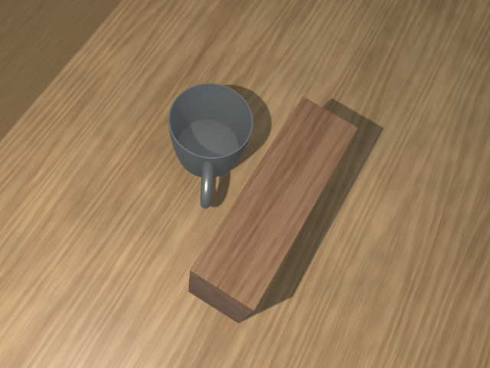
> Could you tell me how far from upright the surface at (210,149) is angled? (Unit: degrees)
Approx. 90 degrees.
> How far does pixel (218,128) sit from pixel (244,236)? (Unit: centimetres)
Approx. 17.9 centimetres.
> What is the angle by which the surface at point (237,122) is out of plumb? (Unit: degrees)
Approx. 7 degrees.
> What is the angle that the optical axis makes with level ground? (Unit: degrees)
Approx. 68 degrees.
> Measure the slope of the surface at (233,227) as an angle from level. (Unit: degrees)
Approx. 0 degrees.
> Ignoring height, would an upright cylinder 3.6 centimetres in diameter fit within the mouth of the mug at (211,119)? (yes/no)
Yes.
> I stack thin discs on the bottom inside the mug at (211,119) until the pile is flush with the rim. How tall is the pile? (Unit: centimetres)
Approx. 6.0 centimetres.
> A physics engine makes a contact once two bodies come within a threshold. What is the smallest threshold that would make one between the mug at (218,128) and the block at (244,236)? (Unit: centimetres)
Approx. 2.4 centimetres.
